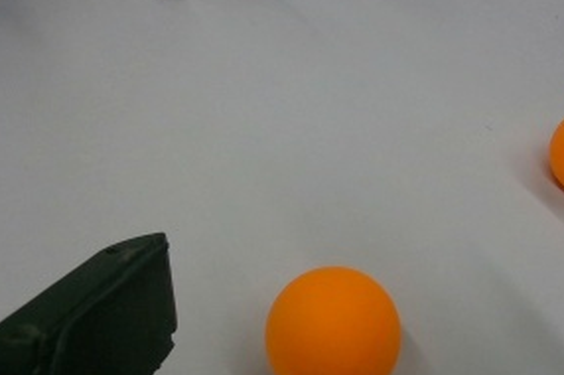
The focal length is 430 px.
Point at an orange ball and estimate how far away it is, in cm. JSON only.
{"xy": [332, 322], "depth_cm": 11.2}
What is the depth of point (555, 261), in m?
0.174
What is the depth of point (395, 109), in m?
0.217
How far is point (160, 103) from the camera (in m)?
0.203
